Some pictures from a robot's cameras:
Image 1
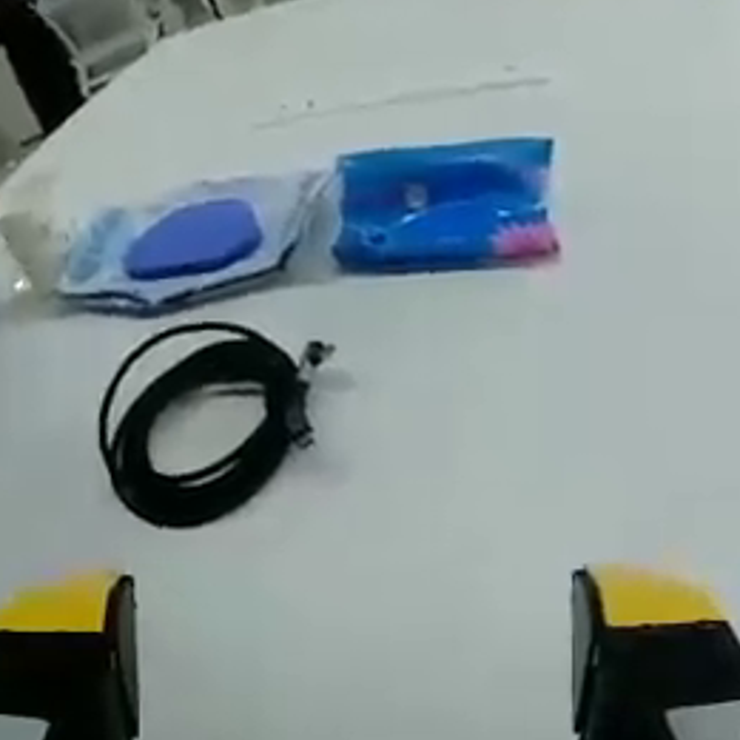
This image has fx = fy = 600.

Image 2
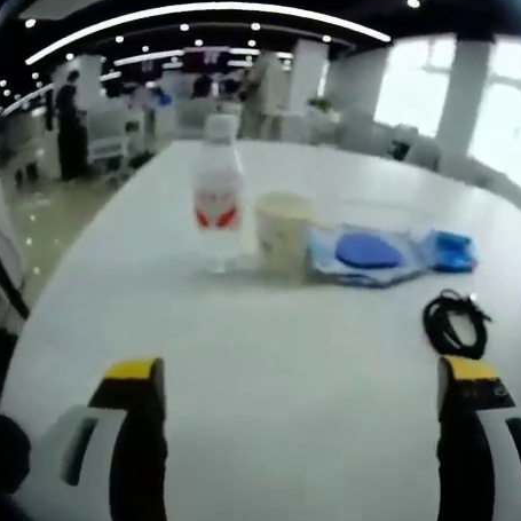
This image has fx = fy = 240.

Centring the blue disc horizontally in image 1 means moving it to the right.
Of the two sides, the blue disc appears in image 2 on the right.
